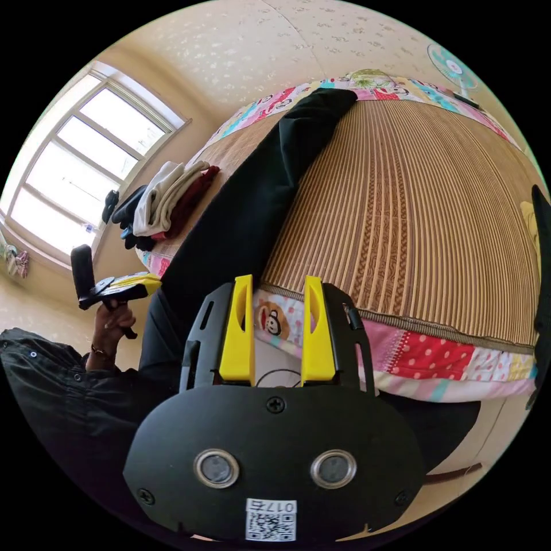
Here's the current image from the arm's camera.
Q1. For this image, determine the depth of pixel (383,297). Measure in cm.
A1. 14.7cm.

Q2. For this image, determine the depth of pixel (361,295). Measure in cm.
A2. 16.0cm.

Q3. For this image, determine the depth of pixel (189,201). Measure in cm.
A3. 42.4cm.

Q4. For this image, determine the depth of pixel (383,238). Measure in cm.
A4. 16.5cm.

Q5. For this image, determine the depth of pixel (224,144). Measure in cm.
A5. 61.0cm.

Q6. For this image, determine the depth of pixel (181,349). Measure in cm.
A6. 32.4cm.

